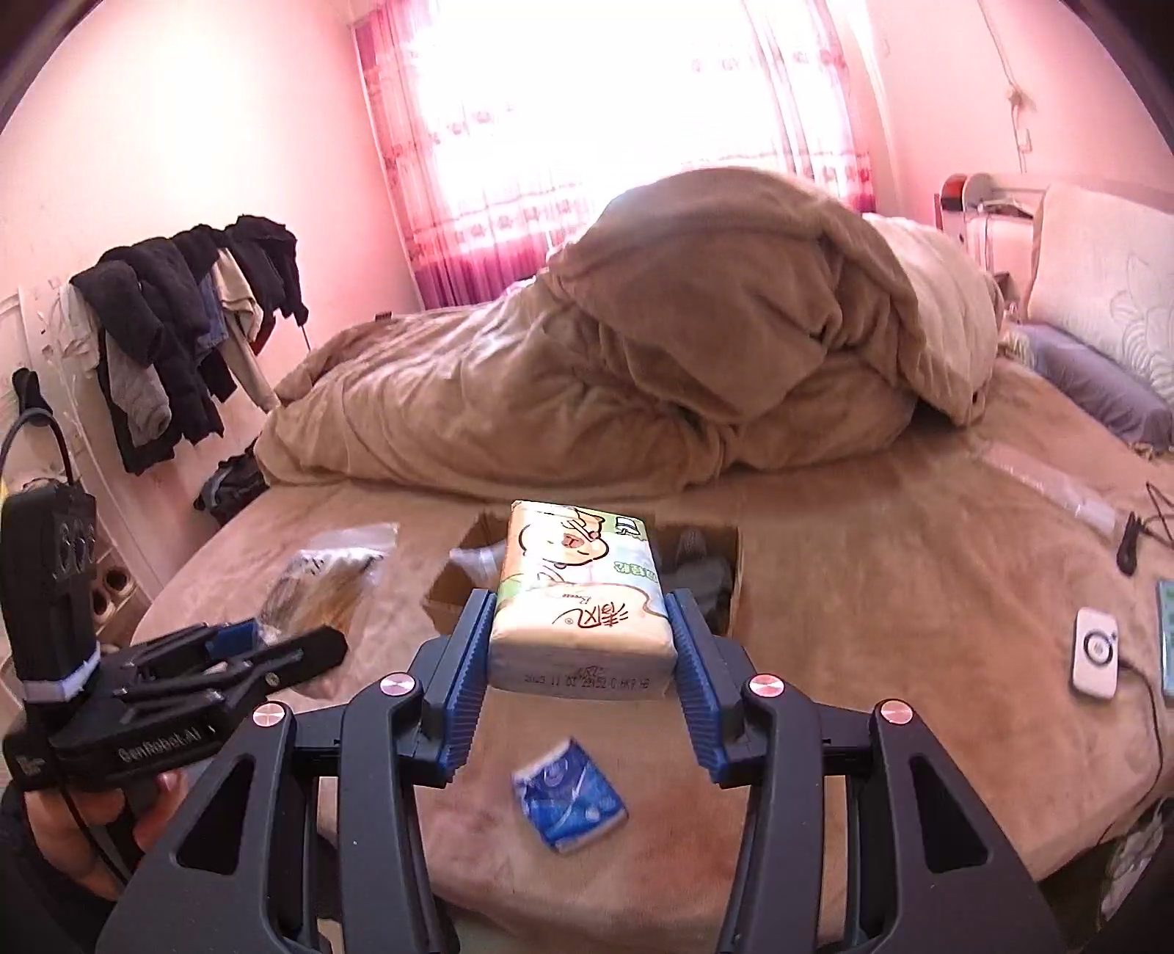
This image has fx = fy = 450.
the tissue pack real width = 0.044 meters
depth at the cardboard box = 0.333 meters
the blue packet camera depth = 0.239 meters
